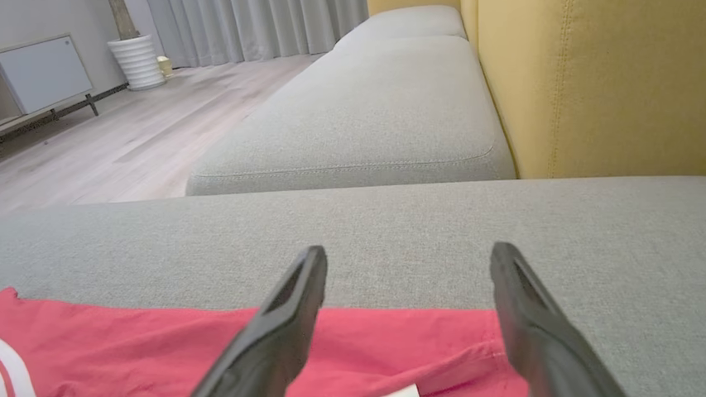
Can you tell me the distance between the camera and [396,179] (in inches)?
24.86

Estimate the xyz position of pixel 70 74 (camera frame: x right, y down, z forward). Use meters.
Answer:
(-1.672, -0.738, 2.646)

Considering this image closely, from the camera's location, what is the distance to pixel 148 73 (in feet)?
11.22

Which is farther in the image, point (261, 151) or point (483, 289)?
point (261, 151)

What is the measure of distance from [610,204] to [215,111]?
243.7 cm

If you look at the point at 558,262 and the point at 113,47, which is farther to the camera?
the point at 113,47

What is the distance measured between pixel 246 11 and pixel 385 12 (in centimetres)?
165.1

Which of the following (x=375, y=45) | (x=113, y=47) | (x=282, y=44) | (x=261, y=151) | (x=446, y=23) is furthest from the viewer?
(x=282, y=44)

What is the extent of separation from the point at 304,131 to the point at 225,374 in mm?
686

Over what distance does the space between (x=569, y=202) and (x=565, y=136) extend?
17.7 centimetres

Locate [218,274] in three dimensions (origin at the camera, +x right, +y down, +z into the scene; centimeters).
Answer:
(-11.3, 6.5, 35.8)

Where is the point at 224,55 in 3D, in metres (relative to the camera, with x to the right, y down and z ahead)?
(-1.181, -1.333, 4.048)

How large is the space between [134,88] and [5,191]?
1.84 metres

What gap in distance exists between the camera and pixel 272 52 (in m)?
3.94

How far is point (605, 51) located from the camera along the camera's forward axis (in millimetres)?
452

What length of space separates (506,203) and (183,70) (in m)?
4.20

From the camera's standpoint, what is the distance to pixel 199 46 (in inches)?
159.61

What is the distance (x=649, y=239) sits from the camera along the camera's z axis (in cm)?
30.6

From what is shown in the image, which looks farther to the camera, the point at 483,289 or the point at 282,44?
the point at 282,44

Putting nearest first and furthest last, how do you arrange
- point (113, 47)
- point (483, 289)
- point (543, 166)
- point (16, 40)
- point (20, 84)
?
point (483, 289) → point (543, 166) → point (20, 84) → point (16, 40) → point (113, 47)

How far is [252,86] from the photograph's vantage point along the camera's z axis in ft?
9.75

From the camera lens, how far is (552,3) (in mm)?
479

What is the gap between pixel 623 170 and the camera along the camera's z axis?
1.662 ft
